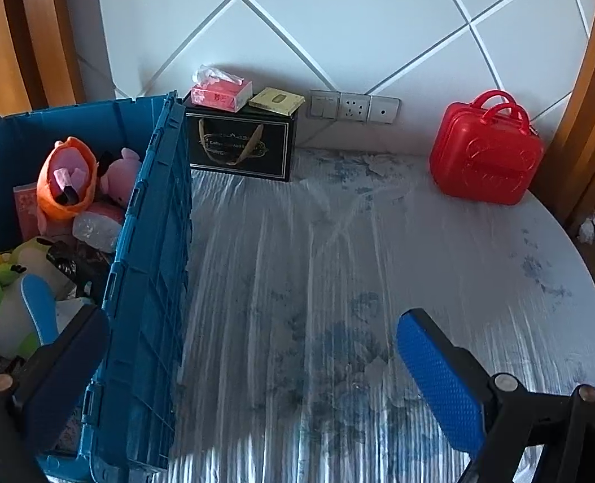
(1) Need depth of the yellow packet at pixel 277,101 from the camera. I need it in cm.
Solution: ~78.3 centimeters
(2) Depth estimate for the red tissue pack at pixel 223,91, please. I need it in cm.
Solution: ~70.9 centimeters
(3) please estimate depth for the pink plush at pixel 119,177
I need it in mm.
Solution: ~509 millimeters
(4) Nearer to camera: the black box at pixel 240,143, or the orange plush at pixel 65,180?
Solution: the orange plush
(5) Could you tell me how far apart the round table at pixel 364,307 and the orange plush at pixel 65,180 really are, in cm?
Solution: ~55.5 centimeters
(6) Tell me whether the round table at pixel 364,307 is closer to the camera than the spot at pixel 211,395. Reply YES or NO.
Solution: NO
